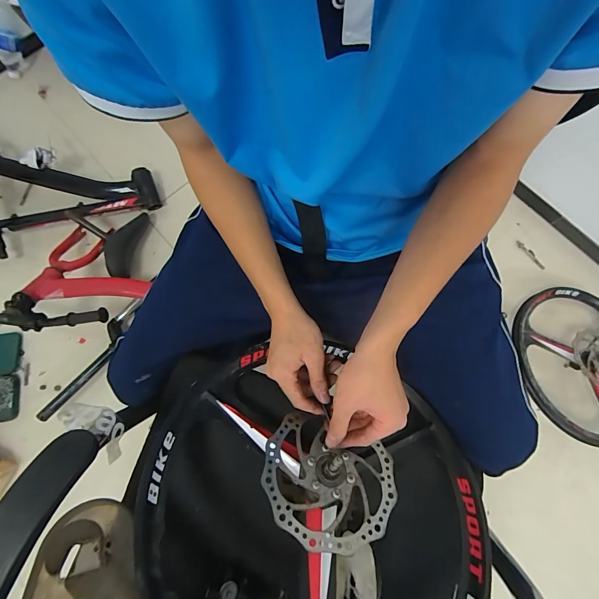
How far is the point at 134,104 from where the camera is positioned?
292 mm

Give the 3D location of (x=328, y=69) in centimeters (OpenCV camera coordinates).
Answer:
(2.2, -17.1, 24.6)

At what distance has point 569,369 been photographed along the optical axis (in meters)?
0.959

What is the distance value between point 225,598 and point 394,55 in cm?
59.3

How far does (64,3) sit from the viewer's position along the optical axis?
0.211 meters

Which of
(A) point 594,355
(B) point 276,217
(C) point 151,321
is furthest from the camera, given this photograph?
(A) point 594,355

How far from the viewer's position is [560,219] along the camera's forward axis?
1004 millimetres

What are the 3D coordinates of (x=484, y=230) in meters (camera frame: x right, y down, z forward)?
(0.187, -0.071, 0.338)

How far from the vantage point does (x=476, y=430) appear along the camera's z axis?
1.547 ft

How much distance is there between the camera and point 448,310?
0.478 metres

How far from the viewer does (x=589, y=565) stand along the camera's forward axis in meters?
0.852

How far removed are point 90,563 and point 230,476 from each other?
0.172 m

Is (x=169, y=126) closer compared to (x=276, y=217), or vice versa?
(x=169, y=126)

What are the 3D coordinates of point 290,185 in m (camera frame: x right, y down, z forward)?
(-0.010, -0.129, 0.375)

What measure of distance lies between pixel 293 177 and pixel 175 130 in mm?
138

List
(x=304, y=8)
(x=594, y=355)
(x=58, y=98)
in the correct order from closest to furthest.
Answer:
(x=304, y=8), (x=594, y=355), (x=58, y=98)

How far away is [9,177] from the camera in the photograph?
3.499 feet

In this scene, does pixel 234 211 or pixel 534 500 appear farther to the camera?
pixel 534 500

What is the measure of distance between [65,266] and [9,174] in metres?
0.445

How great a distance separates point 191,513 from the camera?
1.541 ft

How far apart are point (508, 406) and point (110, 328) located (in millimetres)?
958

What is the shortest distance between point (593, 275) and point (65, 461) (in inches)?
51.17
